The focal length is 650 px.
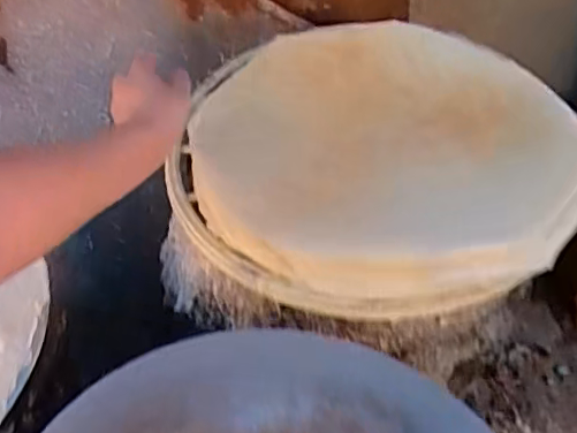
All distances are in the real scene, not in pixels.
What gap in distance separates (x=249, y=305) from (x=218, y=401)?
161 mm

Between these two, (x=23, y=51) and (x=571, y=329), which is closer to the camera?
(x=23, y=51)

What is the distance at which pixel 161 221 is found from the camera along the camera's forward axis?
118.8 centimetres

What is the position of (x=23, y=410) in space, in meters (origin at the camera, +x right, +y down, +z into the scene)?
(-0.209, 0.154, 0.488)

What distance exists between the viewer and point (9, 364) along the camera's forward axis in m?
0.50

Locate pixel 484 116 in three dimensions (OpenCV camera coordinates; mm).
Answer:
(190, -97, 684)

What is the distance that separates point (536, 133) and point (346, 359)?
1.047 feet

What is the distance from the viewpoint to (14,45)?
89.7cm

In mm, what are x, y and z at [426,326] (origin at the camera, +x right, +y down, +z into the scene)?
(130, 106, 642)

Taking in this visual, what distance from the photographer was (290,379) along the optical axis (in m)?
0.50

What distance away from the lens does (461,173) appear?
0.68 metres

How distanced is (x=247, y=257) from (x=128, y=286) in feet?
2.11

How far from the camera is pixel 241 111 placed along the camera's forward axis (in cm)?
70.5

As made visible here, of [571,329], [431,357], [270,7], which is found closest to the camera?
[431,357]

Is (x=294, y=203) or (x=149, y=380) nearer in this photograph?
(x=149, y=380)

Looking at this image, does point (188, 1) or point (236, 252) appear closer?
point (236, 252)

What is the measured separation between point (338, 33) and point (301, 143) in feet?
0.57

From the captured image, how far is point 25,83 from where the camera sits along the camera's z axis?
92.5 cm

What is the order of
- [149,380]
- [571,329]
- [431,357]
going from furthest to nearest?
[571,329], [431,357], [149,380]

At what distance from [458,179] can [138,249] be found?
67.0cm

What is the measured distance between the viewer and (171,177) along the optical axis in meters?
0.66

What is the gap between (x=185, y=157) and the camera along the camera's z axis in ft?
2.30

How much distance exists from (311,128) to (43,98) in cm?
46.5
